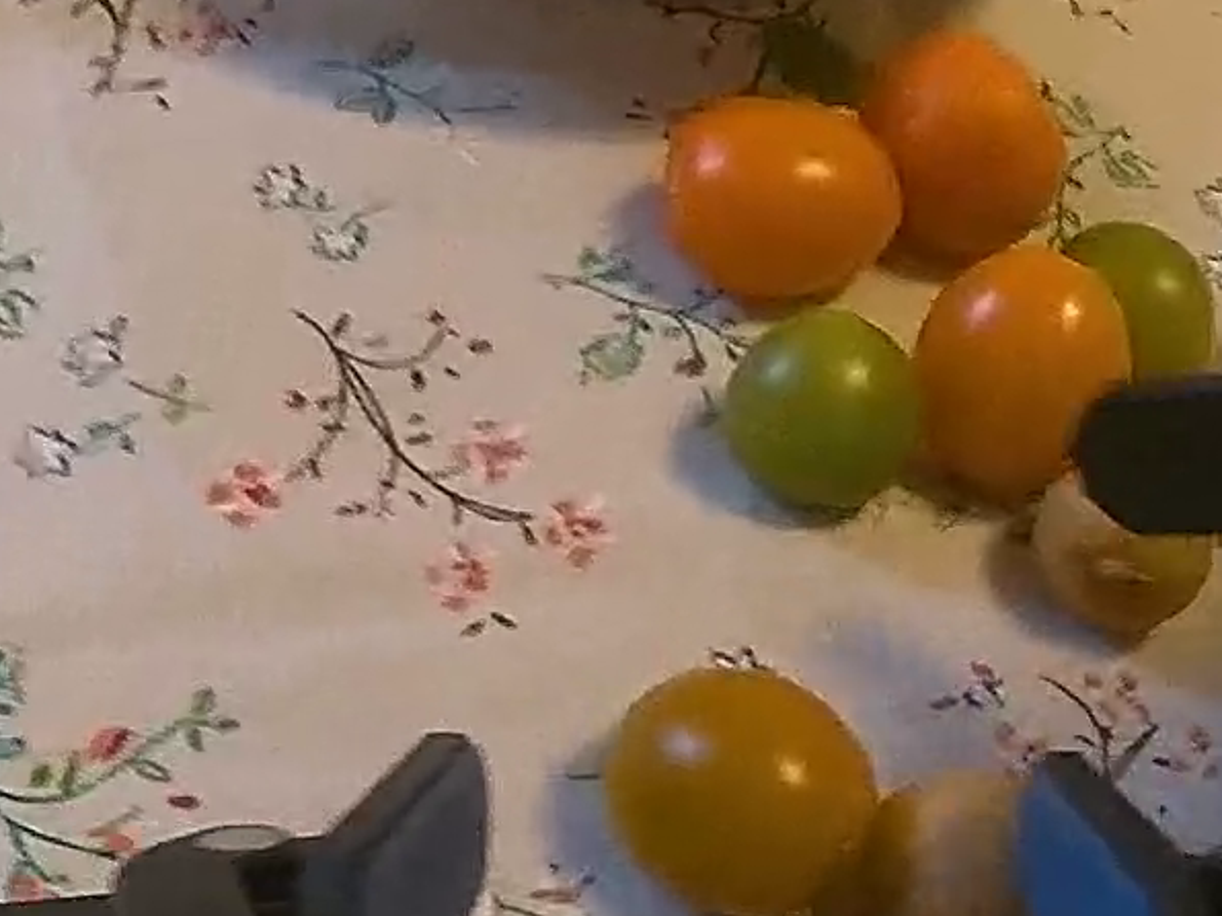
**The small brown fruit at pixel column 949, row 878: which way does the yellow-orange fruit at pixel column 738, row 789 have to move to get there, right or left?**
right

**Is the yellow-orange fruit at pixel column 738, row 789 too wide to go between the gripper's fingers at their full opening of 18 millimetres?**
yes

